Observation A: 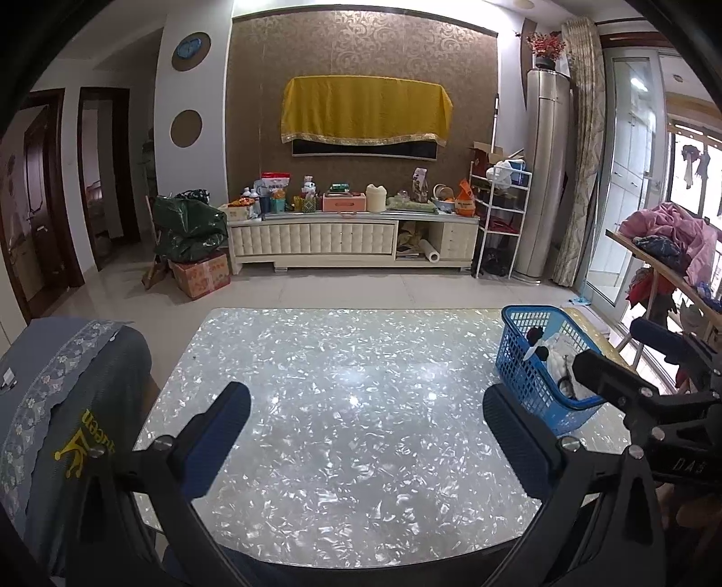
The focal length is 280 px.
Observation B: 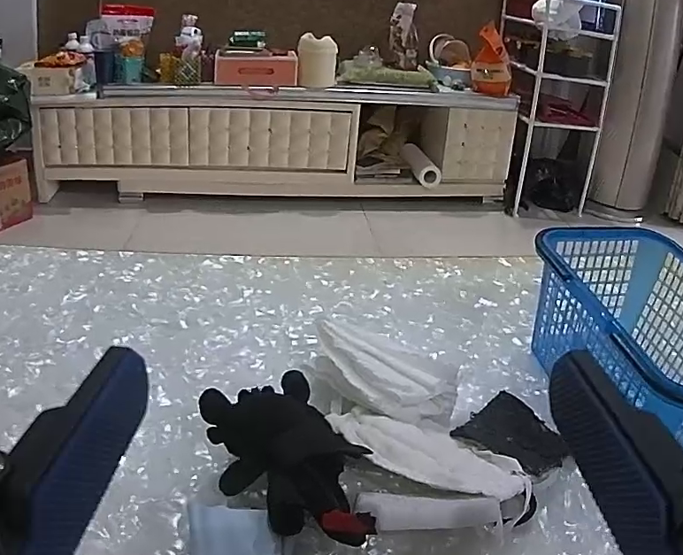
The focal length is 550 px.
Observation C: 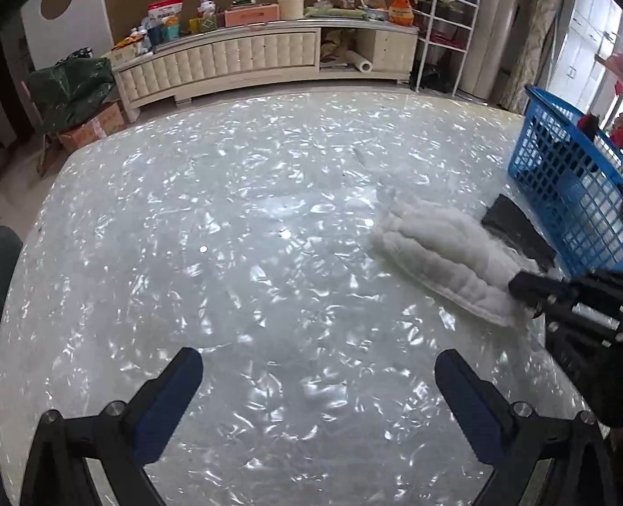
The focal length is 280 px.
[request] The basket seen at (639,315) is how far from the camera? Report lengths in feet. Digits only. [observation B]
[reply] 1.8
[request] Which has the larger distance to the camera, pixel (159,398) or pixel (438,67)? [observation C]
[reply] pixel (438,67)
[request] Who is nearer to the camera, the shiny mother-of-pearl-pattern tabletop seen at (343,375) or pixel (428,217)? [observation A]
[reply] shiny mother-of-pearl-pattern tabletop seen at (343,375)
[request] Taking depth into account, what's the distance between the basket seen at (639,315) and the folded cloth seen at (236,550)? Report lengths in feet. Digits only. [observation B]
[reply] 1.6
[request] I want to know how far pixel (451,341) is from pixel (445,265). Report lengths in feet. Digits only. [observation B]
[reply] 0.5
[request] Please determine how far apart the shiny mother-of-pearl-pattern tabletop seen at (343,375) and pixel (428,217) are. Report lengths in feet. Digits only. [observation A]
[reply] 4.7
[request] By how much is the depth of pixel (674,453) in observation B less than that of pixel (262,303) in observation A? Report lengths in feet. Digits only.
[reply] 4.7
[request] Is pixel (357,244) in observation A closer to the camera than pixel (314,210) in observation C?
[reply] No
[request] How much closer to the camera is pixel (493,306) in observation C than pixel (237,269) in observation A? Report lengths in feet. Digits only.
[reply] 5.3
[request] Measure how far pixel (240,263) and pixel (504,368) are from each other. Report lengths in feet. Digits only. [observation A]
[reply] 5.8
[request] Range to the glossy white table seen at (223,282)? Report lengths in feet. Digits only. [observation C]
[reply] 0.7
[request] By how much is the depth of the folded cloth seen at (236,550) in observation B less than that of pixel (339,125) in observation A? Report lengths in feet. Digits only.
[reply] 4.1
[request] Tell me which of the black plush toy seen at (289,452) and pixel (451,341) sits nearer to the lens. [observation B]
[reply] black plush toy seen at (289,452)
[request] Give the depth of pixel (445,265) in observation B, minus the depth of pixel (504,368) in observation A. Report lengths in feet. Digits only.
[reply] 0.7
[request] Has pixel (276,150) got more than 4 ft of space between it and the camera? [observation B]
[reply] Yes
